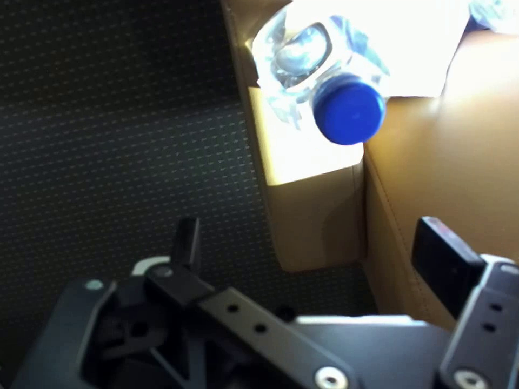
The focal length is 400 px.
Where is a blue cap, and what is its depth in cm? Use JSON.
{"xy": [350, 112], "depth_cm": 17.1}
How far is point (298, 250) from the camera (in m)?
0.426
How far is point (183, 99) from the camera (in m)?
0.955
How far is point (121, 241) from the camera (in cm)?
112.3
